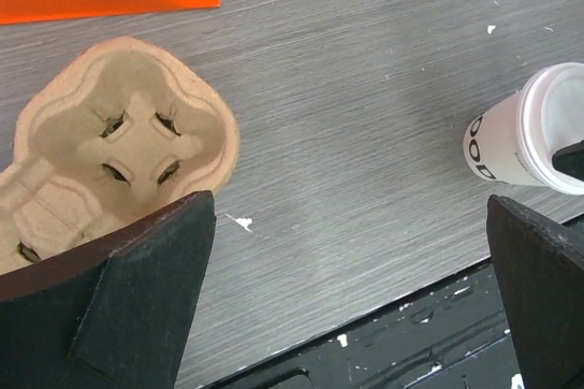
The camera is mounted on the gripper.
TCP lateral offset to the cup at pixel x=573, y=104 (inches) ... right by 6
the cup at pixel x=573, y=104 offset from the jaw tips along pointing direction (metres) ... 0.13
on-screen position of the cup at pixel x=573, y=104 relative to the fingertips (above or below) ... above
